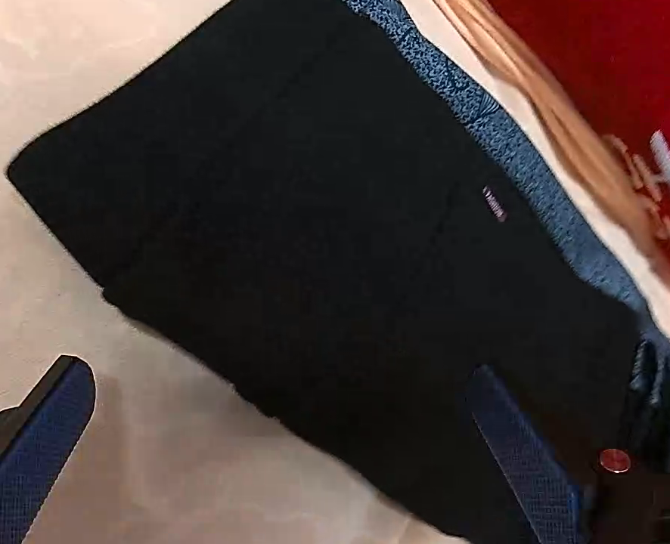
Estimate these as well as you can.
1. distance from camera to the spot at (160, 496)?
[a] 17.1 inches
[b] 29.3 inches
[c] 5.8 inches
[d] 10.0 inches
[c] 5.8 inches
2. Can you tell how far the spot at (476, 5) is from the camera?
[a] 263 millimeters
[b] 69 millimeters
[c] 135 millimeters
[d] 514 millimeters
[a] 263 millimeters
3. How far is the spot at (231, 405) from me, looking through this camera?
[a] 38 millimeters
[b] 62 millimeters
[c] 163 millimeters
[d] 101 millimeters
[c] 163 millimeters
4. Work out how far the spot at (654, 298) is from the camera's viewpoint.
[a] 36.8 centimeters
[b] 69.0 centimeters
[a] 36.8 centimeters
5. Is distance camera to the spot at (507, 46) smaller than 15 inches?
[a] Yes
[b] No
[a] Yes
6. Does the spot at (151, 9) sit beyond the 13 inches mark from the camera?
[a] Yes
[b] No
[b] No
